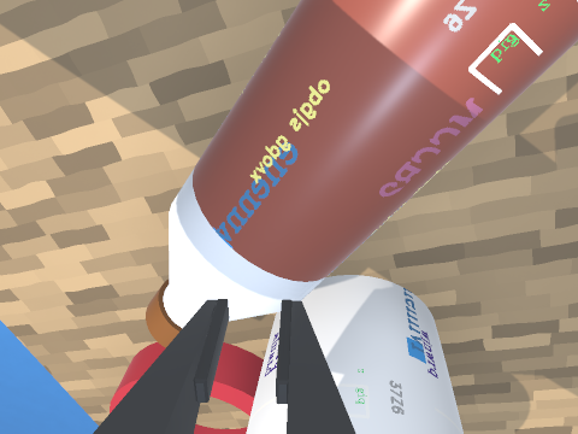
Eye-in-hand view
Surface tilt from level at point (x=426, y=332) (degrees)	87
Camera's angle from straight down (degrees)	35
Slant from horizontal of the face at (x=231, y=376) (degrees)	90
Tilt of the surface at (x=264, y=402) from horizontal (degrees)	88
